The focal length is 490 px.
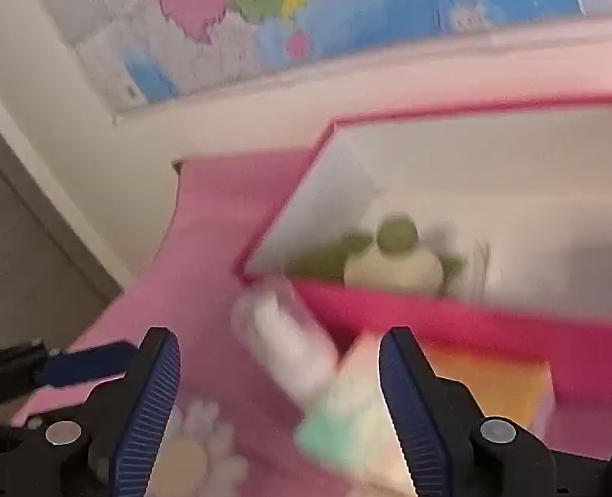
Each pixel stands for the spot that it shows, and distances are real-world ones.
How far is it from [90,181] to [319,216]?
3.156 feet

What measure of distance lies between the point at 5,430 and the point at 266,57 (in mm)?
434

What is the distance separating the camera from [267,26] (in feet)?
1.49

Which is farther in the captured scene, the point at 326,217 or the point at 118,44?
the point at 118,44

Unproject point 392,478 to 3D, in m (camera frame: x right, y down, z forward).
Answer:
(0.045, 0.118, 0.228)

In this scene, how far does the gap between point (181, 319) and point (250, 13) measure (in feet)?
1.08

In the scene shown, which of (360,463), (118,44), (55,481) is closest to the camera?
(55,481)

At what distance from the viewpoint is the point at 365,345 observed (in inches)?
11.84

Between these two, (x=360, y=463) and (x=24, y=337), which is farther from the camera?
(x=24, y=337)

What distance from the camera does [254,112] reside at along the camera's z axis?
57.4cm

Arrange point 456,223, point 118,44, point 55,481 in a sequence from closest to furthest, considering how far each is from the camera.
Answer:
point 55,481, point 456,223, point 118,44

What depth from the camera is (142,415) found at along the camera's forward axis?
8.5 centimetres

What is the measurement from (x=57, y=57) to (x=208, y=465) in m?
0.80

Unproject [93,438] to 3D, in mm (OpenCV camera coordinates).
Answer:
(-36, 34, 74)

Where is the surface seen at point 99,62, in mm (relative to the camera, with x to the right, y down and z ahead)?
(-340, -304, 710)

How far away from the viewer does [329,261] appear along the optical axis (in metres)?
0.36

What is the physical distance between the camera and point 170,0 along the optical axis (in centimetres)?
50.3

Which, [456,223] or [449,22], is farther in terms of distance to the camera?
[456,223]

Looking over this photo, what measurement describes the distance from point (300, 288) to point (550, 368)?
0.16 meters

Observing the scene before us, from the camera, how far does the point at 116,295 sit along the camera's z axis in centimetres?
160.5

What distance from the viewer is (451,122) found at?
0.36 m

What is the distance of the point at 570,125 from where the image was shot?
30.2cm
